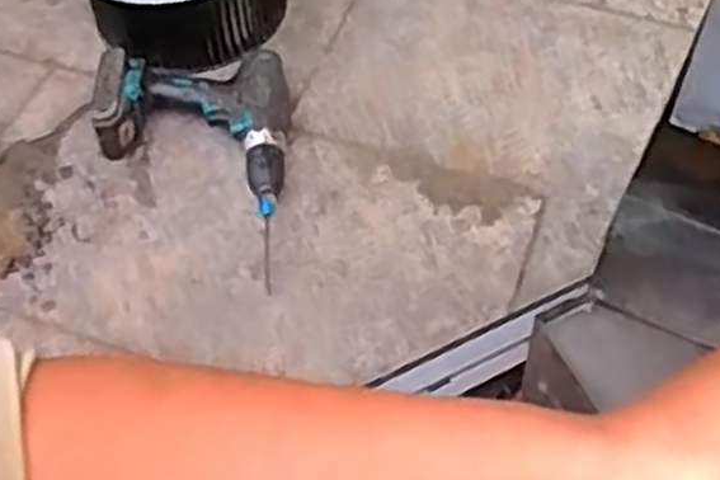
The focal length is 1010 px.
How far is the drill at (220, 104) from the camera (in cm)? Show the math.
Edges: (268, 48), (268, 293)
Actual size ≈ 26.1 cm
Size in pixels = 293 - 48 = 245 px
Distance = focal length · actual size / size in pixels = 1010 · 26.1 / 245 = 107.6 cm
